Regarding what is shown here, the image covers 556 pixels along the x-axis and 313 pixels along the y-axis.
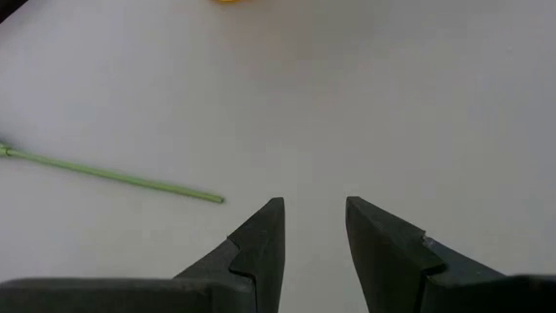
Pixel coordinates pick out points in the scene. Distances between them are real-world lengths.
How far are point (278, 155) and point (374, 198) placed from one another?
0.074 m

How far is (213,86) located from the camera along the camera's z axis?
0.843 feet

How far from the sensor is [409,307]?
62mm

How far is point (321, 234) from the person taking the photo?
0.204 m

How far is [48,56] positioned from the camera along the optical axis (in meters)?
0.292

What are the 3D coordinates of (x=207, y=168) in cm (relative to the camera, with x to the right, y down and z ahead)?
(-5.2, 0.9, 23.2)

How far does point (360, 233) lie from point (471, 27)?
0.776ft

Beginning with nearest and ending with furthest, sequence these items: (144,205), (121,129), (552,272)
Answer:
(552,272) < (144,205) < (121,129)

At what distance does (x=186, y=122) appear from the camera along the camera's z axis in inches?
9.79

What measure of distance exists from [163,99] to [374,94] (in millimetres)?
168

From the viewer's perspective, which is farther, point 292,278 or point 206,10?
point 206,10

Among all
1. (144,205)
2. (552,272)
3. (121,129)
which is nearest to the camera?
(552,272)

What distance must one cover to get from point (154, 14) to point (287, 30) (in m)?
0.129

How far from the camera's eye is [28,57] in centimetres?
29.5

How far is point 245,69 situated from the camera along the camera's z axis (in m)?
0.259

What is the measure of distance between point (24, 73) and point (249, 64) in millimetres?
210

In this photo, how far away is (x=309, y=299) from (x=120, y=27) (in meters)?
0.286

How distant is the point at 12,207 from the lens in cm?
24.1

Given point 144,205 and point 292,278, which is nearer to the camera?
point 292,278

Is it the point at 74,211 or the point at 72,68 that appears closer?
the point at 74,211

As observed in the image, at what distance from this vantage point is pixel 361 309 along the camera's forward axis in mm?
185

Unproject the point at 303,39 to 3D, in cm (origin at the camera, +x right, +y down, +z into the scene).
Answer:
(2.1, -9.8, 26.2)

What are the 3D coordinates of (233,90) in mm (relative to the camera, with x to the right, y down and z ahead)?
(-36, -53, 253)
